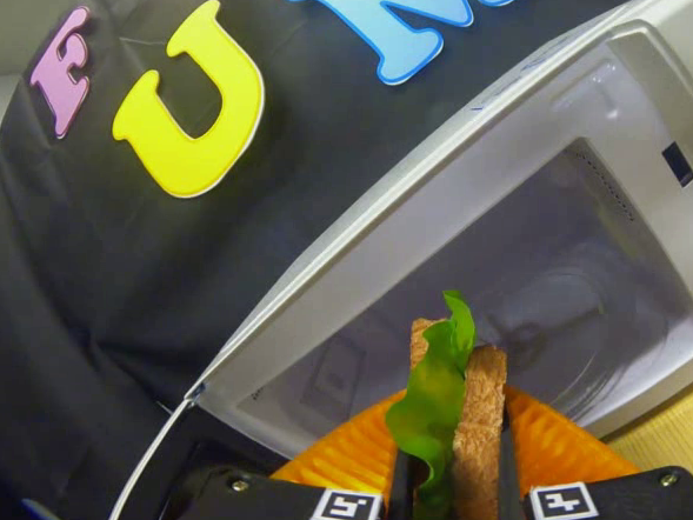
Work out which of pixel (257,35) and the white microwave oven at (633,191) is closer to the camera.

Going with the white microwave oven at (633,191).

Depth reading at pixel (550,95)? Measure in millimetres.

It's roughly 110mm from the lens.

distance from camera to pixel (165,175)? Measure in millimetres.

Maybe 581mm.

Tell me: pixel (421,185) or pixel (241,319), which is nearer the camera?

Pixel (421,185), I think.

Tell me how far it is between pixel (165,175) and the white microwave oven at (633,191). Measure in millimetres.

Approximately 646mm.

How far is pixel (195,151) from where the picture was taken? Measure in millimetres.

I'd estimate 552mm.

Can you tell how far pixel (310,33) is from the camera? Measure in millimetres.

I'd estimate 453mm.

